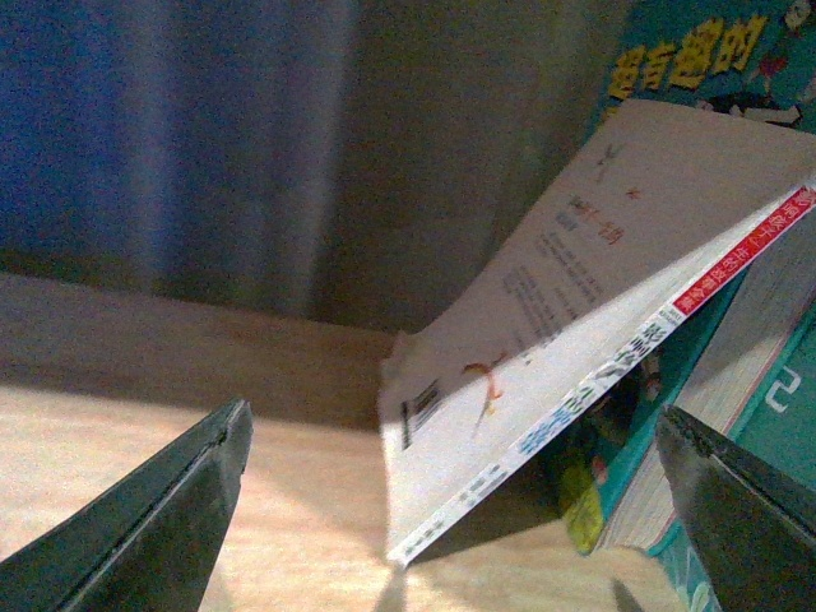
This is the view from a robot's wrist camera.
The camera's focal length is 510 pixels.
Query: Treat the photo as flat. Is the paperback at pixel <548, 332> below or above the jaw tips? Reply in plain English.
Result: The paperback at pixel <548, 332> appears above the jaw tips in the photo.
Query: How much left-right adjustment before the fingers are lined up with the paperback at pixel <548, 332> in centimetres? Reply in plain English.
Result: Roughly 4.8 centimetres to the right for the paperback at pixel <548, 332>.
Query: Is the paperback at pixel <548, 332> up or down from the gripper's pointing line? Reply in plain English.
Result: For pointing at the paperback at pixel <548, 332>, the required vertical shift in the tool frame is down.
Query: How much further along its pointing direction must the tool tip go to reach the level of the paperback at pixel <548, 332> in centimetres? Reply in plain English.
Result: Around 9.5 centimetres forward.
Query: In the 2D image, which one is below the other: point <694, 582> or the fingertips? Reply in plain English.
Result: Point <694, 582> appears below the fingertips in the 2D image.
